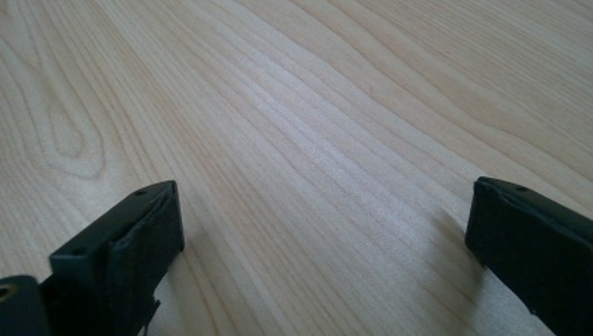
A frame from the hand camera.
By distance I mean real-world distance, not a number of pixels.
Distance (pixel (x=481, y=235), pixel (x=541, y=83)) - 91mm
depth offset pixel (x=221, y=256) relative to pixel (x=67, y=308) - 41mm
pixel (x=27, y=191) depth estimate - 105mm
